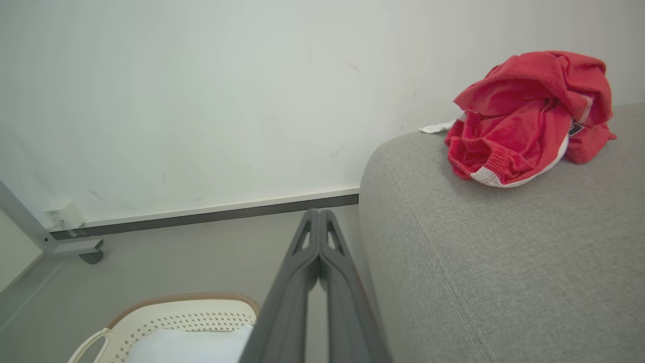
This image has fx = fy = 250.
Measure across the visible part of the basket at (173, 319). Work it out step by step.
Physical size ≈ 28.5 cm
Edges: (78, 347), (250, 297)
Size in pixels = √((250 − 78)² + (347 − 297)²) = 179 px
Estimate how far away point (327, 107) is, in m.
0.680
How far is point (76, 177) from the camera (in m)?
0.778
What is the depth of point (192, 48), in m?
0.589
